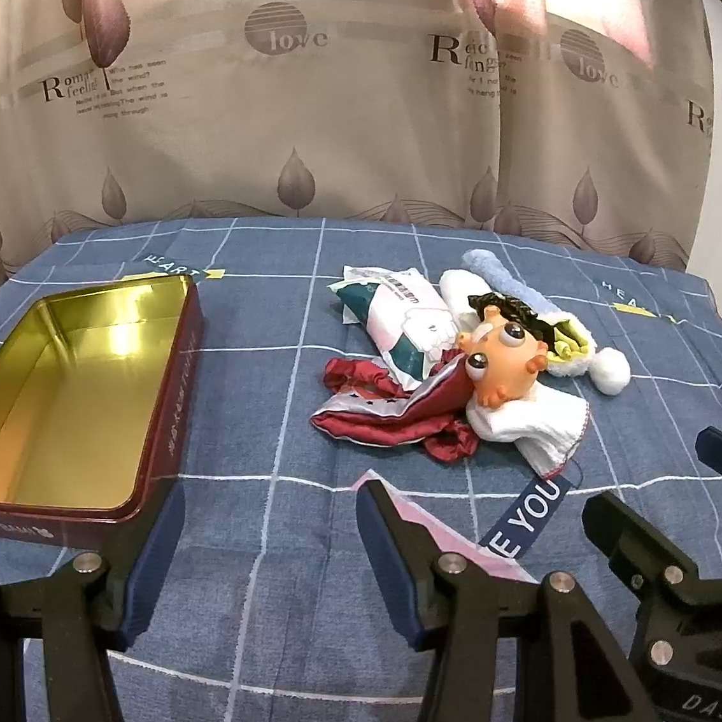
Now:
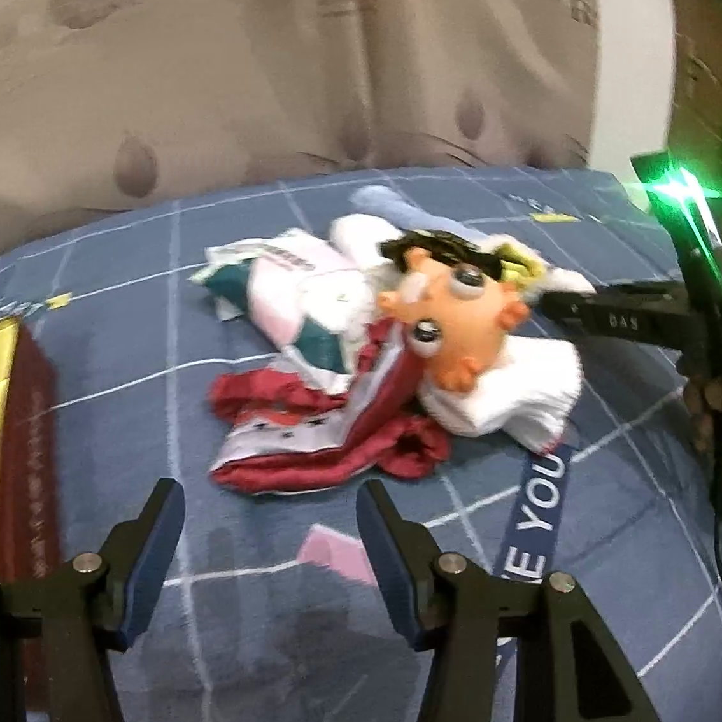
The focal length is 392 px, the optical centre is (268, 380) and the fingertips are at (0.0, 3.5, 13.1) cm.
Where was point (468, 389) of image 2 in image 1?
[496, 407]
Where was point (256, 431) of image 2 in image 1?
[350, 397]
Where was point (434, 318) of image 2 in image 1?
[484, 353]
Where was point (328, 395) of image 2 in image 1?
[404, 390]
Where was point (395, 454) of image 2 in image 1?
[437, 442]
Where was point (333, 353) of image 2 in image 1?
[416, 365]
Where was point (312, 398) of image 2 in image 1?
[393, 388]
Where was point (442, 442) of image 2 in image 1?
[472, 443]
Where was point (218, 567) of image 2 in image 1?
[298, 476]
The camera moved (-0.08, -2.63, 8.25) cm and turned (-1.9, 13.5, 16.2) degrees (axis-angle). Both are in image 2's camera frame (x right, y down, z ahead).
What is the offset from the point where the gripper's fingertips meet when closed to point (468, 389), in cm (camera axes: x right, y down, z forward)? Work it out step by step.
Same point in image 1: (496, 407)
Lens distortion: too large to triangulate
Depth by eye ≈ 14.8 cm
Right of the camera ≈ 8.3 cm
Down from the camera ≈ 0.4 cm
From the fingertips = (right, down, depth) − fingertips = (8.3, 0.4, 14.8) − (0.0, 3.5, 13.1) = (8.3, -3.1, 1.7) cm
Between the fingers? no
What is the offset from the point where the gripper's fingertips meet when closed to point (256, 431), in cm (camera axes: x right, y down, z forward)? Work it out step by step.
Same point in image 1: (350, 397)
Lens distortion: small
Without the rotation = (350, 397) rotated by (1.9, -13.5, -16.2) degrees = (257, 374)
Disparity in y = 374 − 431 = -57 px
Pixels from centre = 374 − 380 = -6 px
Depth = (focal length × move down − pixels from centre × move ahead) ÷ disparity = (392 × (-2.63) − (-6) × 8.25) ÷ (-57) = (-1030.96 − (-49.5)) ÷ (-57) = -981.46 ÷ (-57) = 17.2 cm
Right of the camera = (x − centre x) × depth ÷ focal length = (256 − 268) × 17.2 ÷ 392 = -0.5 cm
Down from the camera = (y − centre y) × depth ÷ focal length = (431 − 380) × 17.2 ÷ 392 = 2.2 cm
From the fingertips = (right, down, depth) − fingertips = (-0.5, 2.2, 17.2) − (0.0, 3.5, 13.1) = (-0.5, -1.3, 4.1) cm
Between the fingers? no
